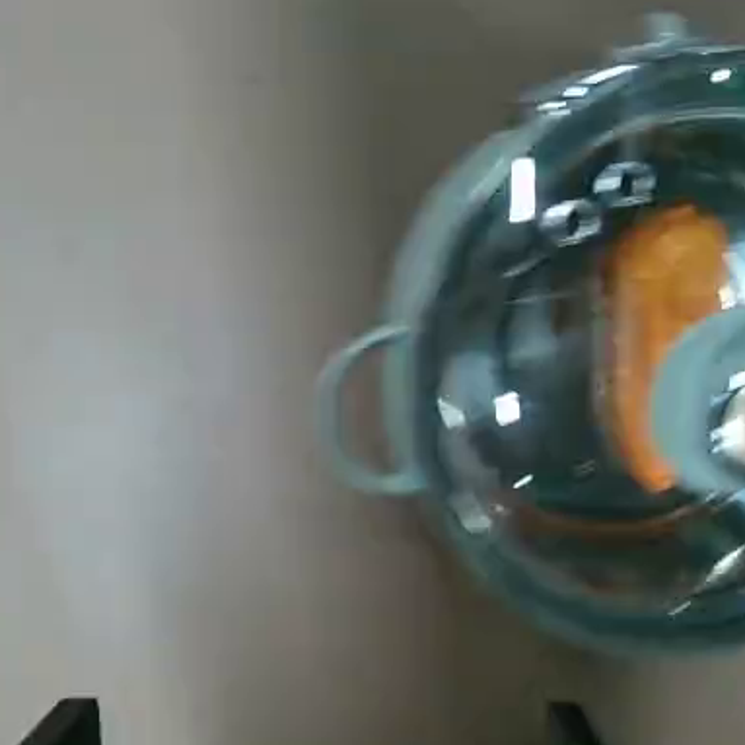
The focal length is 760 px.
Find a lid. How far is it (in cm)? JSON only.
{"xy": [699, 354], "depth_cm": 25.8}
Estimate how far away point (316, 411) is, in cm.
43.0
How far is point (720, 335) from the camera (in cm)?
25.8
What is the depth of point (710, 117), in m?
0.289
